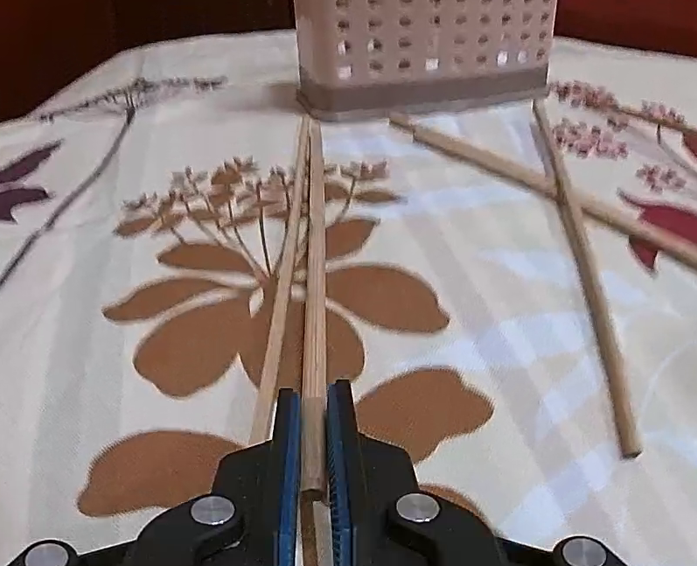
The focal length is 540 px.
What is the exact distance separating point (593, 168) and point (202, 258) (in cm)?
22.4

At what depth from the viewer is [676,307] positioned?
0.654 ft

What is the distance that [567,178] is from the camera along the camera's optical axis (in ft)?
0.857

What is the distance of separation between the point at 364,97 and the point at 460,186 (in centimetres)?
9.9

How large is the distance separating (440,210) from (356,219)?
41mm

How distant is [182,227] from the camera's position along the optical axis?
0.244 meters

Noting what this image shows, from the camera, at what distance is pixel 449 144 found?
0.298 meters

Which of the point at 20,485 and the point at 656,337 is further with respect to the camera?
the point at 656,337

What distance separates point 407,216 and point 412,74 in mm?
126

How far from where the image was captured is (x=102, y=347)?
7.31 inches

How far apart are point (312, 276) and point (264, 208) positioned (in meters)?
0.059

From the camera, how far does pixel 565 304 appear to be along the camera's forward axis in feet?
0.664

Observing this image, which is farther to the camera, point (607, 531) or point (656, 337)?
point (656, 337)

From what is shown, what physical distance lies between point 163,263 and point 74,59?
78.2cm

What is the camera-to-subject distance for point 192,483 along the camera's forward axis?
0.477 feet

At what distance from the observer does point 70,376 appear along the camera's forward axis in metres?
0.174

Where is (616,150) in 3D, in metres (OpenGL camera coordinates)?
(0.173, 0.084, -0.307)

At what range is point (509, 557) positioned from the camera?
74 millimetres

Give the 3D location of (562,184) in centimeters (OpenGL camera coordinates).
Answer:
(11.1, 5.0, -25.8)

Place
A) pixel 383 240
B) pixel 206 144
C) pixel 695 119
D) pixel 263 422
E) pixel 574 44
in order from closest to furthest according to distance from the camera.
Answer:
pixel 263 422 → pixel 383 240 → pixel 206 144 → pixel 695 119 → pixel 574 44

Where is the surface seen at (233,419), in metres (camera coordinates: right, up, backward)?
(-0.036, -0.043, -0.164)

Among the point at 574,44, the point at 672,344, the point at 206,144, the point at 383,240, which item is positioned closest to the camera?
the point at 672,344

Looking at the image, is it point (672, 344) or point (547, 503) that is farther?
point (672, 344)
